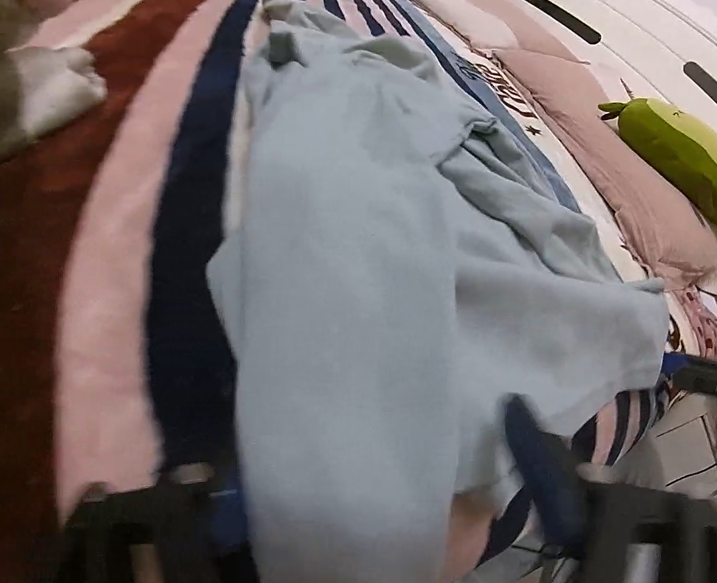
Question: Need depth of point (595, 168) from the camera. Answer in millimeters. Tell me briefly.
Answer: The camera sees point (595, 168) at a depth of 500 millimeters.

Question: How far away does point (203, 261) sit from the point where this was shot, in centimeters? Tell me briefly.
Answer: Looking through the camera, point (203, 261) is about 13.8 centimeters away.

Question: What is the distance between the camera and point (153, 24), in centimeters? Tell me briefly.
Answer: The estimated depth of point (153, 24) from the camera is 23.8 centimeters.

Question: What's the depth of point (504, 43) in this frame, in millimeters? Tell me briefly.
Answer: The z-distance from the camera to point (504, 43) is 764 millimeters.

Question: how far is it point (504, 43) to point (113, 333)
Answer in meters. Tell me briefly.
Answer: The direct distance between point (504, 43) and point (113, 333) works out to 1.039 meters.

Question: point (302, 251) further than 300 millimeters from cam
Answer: no

